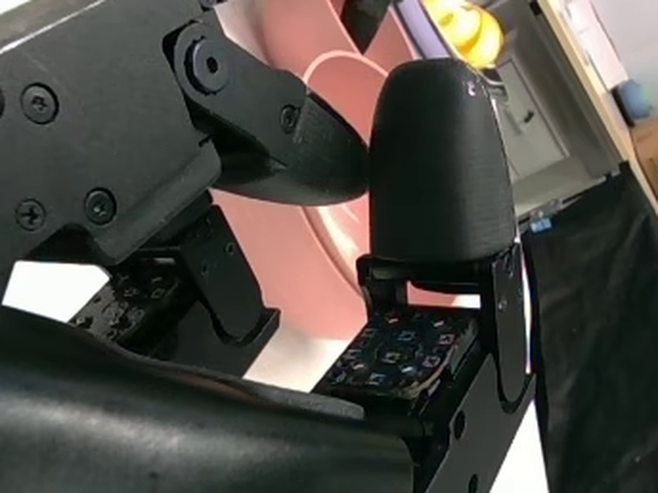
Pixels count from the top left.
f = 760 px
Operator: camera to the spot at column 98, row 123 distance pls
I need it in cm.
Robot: 8.4
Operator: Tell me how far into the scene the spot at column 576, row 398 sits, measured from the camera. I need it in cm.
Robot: 90.8
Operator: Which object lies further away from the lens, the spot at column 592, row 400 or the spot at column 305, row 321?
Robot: spot at column 592, row 400
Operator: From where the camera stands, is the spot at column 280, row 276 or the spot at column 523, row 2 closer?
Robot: spot at column 280, row 276
